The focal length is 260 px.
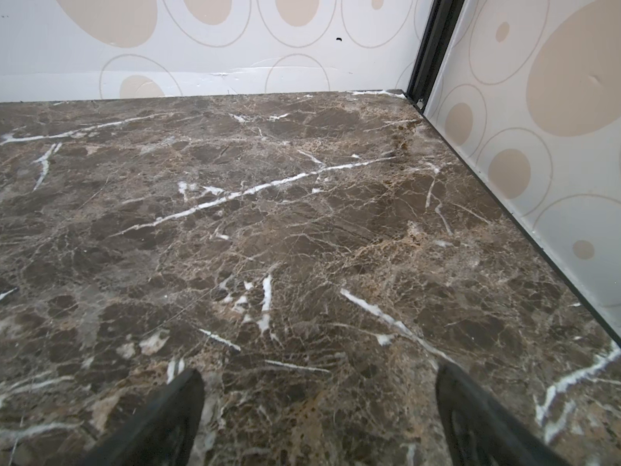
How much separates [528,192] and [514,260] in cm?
13.5

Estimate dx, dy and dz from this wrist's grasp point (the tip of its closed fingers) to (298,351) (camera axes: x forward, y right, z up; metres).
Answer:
(0.069, -0.010, -0.020)

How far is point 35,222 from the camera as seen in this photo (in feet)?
0.716

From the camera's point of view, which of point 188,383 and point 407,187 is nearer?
point 188,383

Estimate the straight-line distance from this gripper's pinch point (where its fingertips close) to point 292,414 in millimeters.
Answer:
67

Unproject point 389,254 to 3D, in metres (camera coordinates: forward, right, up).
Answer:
(0.211, 0.065, -0.016)

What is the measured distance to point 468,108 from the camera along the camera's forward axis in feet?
1.191

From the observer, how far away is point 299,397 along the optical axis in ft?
0.489

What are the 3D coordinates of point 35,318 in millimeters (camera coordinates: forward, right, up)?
(172, -173, -50)

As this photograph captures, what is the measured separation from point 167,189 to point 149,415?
0.697ft

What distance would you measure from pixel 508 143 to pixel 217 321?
0.369m

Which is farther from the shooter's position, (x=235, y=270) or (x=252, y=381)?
(x=235, y=270)

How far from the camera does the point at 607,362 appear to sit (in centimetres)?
16.5

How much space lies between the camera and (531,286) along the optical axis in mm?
197

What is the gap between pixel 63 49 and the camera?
333mm

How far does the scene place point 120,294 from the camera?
18.3 centimetres

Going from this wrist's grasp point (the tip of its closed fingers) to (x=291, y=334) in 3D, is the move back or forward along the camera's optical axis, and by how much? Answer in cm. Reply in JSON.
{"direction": "forward", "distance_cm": 7.6}

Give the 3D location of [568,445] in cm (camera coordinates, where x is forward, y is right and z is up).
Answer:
(13.8, 14.2, -10.9)

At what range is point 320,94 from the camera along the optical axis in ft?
1.247

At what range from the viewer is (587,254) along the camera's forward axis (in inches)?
9.62

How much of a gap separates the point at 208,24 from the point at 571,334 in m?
0.478

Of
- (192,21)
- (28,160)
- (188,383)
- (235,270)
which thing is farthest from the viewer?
(192,21)

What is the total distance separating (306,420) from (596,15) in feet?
1.254

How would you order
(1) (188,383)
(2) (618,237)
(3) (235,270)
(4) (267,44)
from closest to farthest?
1. (1) (188,383)
2. (3) (235,270)
3. (2) (618,237)
4. (4) (267,44)

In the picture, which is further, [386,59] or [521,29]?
[386,59]

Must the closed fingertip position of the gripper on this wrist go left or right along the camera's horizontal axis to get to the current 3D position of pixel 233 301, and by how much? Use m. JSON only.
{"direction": "left", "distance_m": 0.055}

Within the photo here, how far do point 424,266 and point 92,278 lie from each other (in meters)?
0.244
